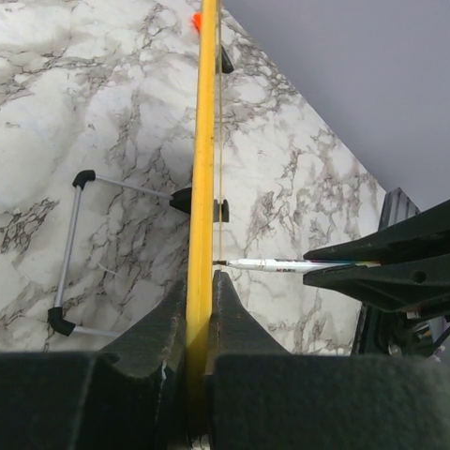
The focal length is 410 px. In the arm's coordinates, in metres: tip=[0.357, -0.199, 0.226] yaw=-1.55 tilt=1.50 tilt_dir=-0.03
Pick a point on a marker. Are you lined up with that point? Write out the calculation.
Marker: at (298, 266)
Where the gripper would land if lowered straight down: (45, 394)
Gap right in the picture ≈ 0.132 m
Gap up in the picture ≈ 0.084 m
Picture right, in the arm's axes = (cos(yaw), sin(yaw)) = (cos(-1.55), sin(-1.55)) = (0.021, -1.000)
Picture up, in the arm's axes = (-sin(yaw), cos(yaw)) = (1.000, 0.021)
Move = gap right · picture right + gap up · picture up = 0.132 · (0.021, -1.000) + 0.084 · (1.000, 0.021) = (0.087, -0.130) m
Target = tip + move = (0.357, -0.199) + (0.087, -0.130) = (0.444, -0.329) m
Distance to move = √(0.087² + (-0.130)²) = 0.156 m
Lined up (within 0.02 m)? 0.156 ≥ 0.02, so no
